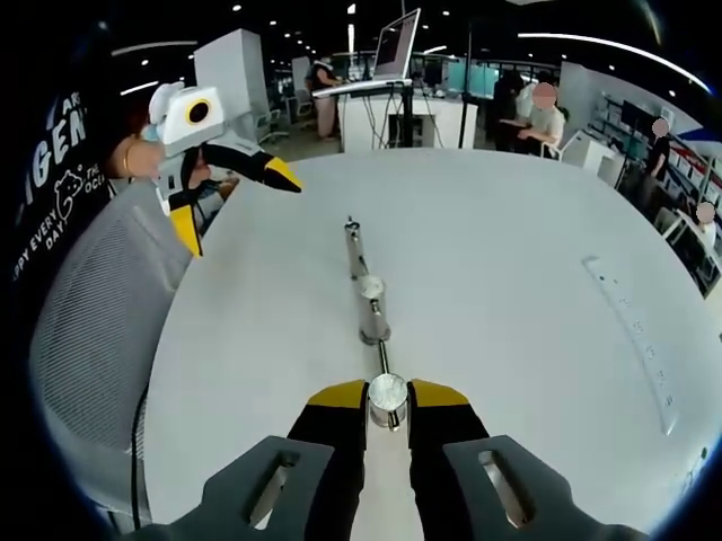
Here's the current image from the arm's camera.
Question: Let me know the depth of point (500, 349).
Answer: around 18.3 cm

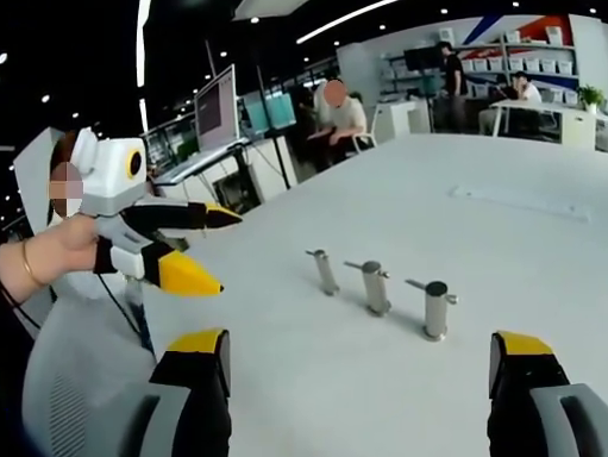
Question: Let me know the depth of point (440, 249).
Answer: around 31.6 cm

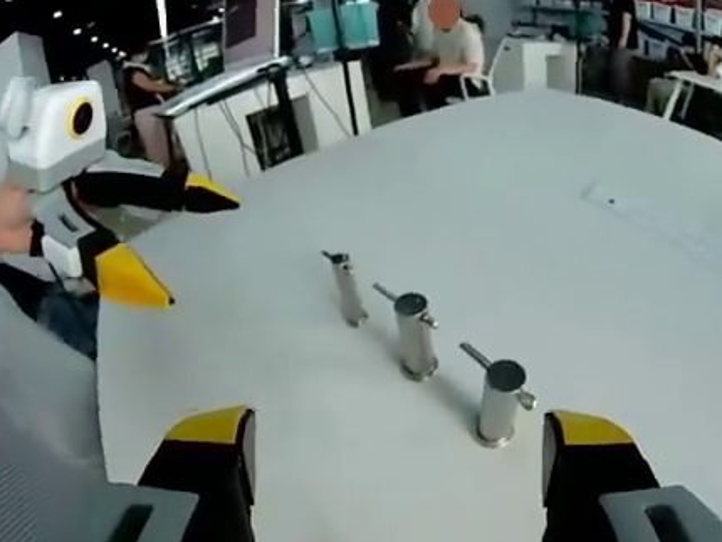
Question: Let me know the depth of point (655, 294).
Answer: around 23.5 cm

